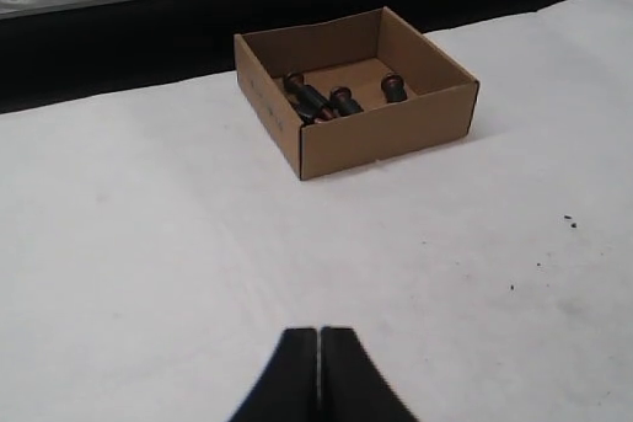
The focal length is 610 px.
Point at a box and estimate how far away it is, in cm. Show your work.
Position in the image: (385, 137)
Edge pixels: (254, 111), (454, 61)
Size in the image = √((454 − 254)² + (111 − 61)²) = 206 px
Real size ≈ 16.8 cm
Depth = focal length × real size / size in the image = 610 × 16.8 / 206 = 49.7 cm
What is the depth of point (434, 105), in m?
0.457
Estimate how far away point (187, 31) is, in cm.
59.8
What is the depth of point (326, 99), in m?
0.534
